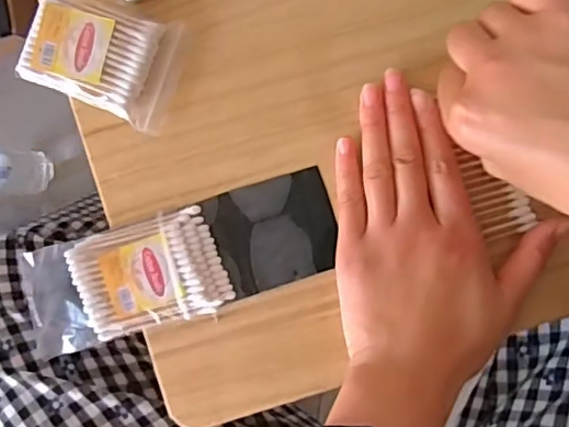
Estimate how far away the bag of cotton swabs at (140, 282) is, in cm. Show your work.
Opposite edges: (28, 308), (218, 256)
True size: about 11.7 cm
Apparent size = sqrt((218 - 28)^2 + (308 - 256)^2) = 197 px
Focal length: about 620 px
Distance = focal length * true size / apparent size = 620 * 11.7 / 197 = 36.8 cm
